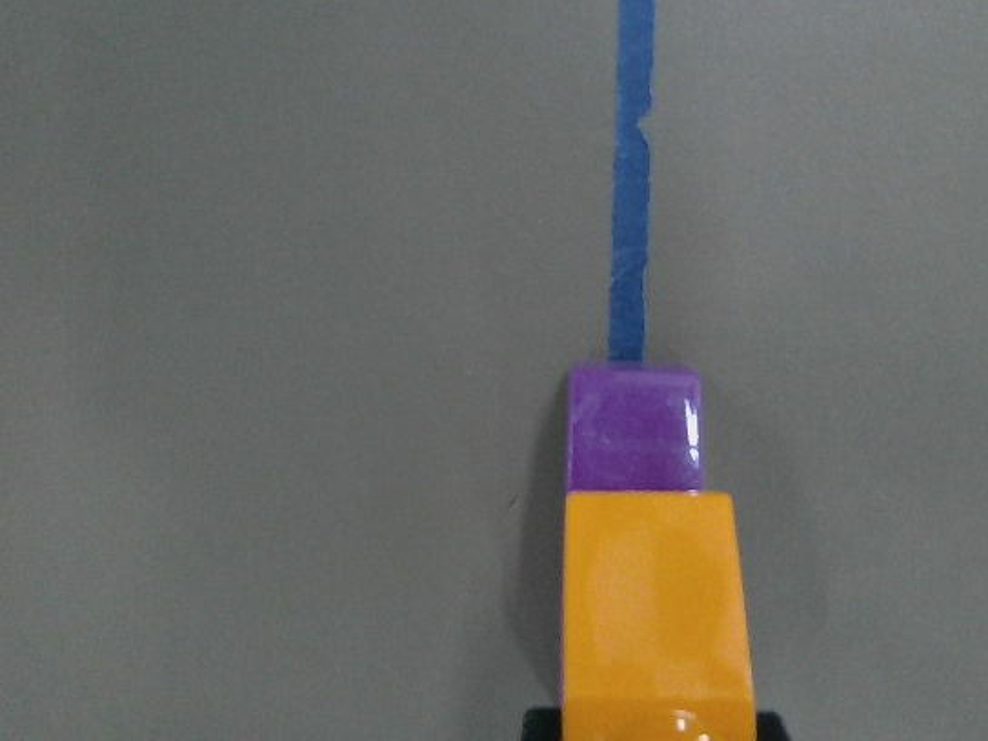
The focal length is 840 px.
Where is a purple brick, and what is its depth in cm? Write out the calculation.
Location: (632, 428)
Edge pixels: (568, 427), (701, 427)
Apparent size = 701 - 568 = 133 px
True size ≈ 3.1 cm
Distance from the camera = focal length × true size / apparent size = 840 × 3.1 / 133 = 19.6 cm
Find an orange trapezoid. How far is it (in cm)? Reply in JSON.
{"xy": [655, 616], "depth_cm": 15.1}
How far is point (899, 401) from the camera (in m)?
0.224
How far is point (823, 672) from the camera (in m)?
0.223
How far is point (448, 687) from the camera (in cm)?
22.3
